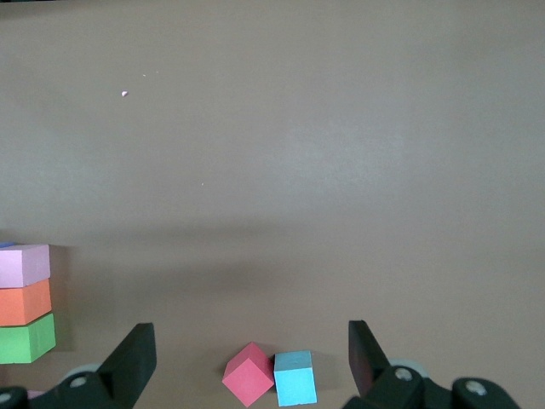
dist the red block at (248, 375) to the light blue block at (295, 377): 7 cm.
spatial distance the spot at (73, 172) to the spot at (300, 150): 39 cm.
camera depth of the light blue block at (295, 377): 52 cm.
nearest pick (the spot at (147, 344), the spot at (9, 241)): The spot at (147, 344).
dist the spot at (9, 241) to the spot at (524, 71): 92 cm.
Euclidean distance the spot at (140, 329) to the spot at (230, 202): 43 cm.
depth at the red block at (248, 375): 52 cm.
